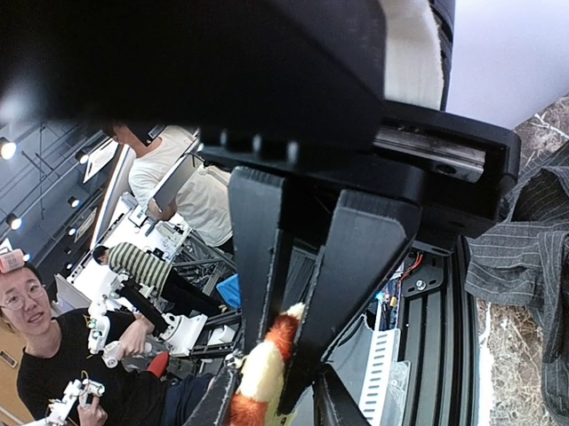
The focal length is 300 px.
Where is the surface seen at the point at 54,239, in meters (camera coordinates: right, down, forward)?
(-3.680, 0.427, 4.119)

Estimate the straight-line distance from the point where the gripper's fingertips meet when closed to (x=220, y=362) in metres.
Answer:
0.716

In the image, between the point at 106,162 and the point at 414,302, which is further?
the point at 106,162

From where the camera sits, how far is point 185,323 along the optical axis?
0.900m

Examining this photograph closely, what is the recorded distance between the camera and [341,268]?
73 millimetres

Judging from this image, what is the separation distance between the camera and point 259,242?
85 millimetres

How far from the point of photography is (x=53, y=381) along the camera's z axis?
2.088 feet

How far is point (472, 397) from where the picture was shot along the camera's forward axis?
0.225 metres

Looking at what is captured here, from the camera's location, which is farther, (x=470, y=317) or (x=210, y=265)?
(x=210, y=265)

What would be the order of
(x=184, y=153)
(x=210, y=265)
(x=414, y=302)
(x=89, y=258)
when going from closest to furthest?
1. (x=414, y=302)
2. (x=184, y=153)
3. (x=89, y=258)
4. (x=210, y=265)

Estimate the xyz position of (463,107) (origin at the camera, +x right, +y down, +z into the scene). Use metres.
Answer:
(0.343, -0.194, 0.464)

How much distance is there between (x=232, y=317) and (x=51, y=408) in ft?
1.975

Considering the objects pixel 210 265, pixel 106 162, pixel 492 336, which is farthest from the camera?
pixel 106 162

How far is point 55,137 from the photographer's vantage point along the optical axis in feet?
11.524

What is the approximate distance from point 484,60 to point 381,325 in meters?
0.466

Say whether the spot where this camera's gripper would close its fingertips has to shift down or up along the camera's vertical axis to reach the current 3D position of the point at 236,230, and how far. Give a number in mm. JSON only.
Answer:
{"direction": "up", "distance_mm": 47}

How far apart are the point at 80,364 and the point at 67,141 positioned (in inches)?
168.30

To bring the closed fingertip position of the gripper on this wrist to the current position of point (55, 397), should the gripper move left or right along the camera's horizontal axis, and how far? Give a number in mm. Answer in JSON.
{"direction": "left", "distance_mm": 645}

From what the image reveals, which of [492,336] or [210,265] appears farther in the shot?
[210,265]

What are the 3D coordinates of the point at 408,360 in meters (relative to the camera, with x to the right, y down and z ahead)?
(0.164, 0.183, 0.324)

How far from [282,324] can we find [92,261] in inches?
135.59

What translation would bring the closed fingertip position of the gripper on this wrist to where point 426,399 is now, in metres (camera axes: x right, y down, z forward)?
(0.165, 0.155, 0.172)

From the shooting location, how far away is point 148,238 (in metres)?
3.249

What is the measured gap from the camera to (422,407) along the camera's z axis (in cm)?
26.1

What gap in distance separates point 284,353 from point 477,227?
2.88 inches

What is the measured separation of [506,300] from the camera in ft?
0.745

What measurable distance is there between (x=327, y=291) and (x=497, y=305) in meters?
0.318
